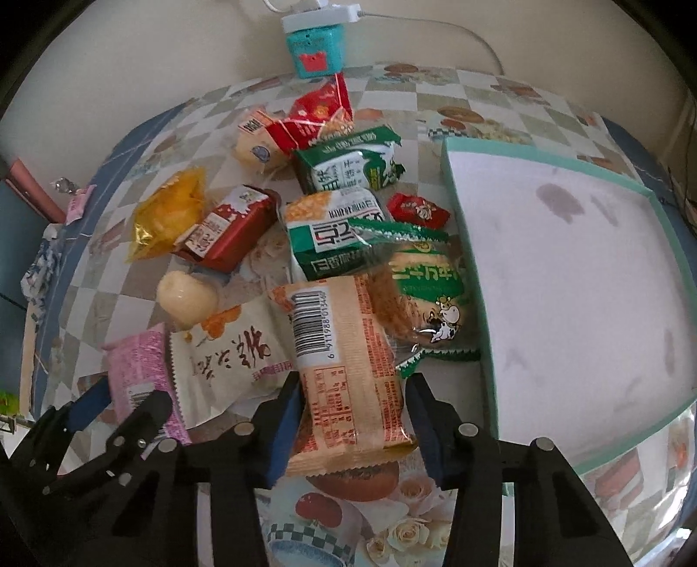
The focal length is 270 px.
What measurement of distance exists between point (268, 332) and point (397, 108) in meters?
0.27

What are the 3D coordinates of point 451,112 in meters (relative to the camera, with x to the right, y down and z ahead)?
(0.111, -0.218, 0.228)

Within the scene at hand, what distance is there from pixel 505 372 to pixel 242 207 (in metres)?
0.20

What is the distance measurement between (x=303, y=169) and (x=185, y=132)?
0.33 m

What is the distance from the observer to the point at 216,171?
0.23m

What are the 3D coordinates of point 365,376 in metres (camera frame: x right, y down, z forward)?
(0.005, 0.029, 0.109)

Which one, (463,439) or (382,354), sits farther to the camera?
(382,354)

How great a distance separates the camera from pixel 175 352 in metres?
0.15

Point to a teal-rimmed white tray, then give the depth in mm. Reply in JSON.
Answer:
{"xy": [573, 305], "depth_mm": 138}

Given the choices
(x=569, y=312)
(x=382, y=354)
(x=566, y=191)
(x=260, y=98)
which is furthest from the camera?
(x=260, y=98)

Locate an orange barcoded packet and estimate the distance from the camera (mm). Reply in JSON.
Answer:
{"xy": [344, 375], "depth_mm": 108}

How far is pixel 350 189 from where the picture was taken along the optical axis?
0.524 feet

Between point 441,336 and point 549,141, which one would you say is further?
point 549,141

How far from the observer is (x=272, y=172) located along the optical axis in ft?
0.69

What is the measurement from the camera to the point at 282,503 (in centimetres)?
11.9

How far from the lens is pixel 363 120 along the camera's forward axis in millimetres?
231

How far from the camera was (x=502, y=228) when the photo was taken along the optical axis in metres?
0.16

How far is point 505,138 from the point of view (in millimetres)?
206

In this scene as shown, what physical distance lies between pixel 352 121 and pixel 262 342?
0.567ft
